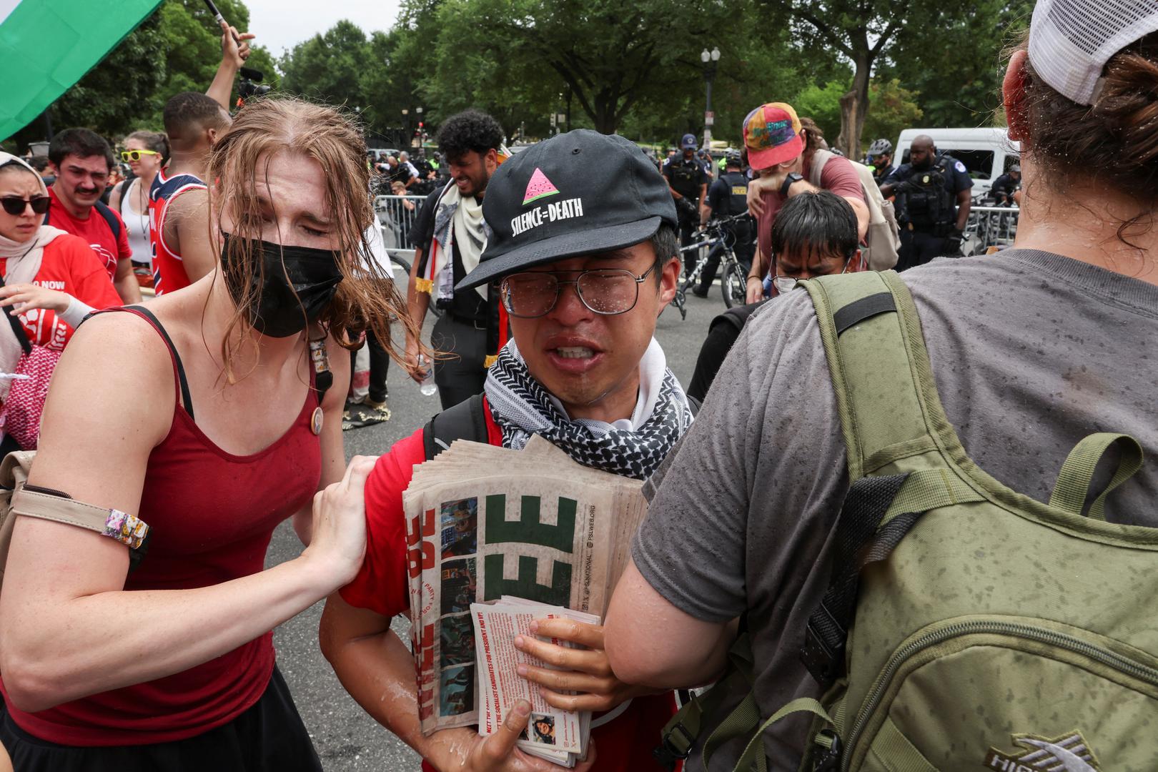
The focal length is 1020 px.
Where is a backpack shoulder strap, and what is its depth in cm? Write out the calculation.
Location: (881, 373)
Edge pixels: (848, 273), (913, 467)
Apparent size = sqrt((913 - 848)^2 + (467 - 273)^2) = 205 px
Real size ≈ 14.4 cm
Depth = focal length * real size / apparent size = 1020 * 14.4 / 205 = 71.6 cm
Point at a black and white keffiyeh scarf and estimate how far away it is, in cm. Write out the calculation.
Location: (590, 434)
Edge pixels: (487, 399), (685, 429)
Apparent size = sqrt((685 - 487)^2 + (429 - 399)^2) = 200 px
Real size ≈ 20.7 cm
Depth = focal length * real size / apparent size = 1020 * 20.7 / 200 = 105.6 cm
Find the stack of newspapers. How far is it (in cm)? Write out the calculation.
Location: (505, 559)
Edge pixels: (426, 733), (558, 450)
Apparent size = sqrt((558 - 426)^2 + (733 - 450)^2) = 312 px
Real size ≈ 29.0 cm
Depth = focal length * real size / apparent size = 1020 * 29.0 / 312 = 94.8 cm
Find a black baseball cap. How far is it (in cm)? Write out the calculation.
Location: (569, 203)
Edge pixels: (457, 286), (657, 170)
Apparent size = sqrt((657 - 457)^2 + (286 - 170)^2) = 231 px
Real size ≈ 23.1 cm
Depth = focal length * real size / apparent size = 1020 * 23.1 / 231 = 102.0 cm
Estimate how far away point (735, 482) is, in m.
0.773
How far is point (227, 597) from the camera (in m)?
0.985
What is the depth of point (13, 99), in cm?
210.6
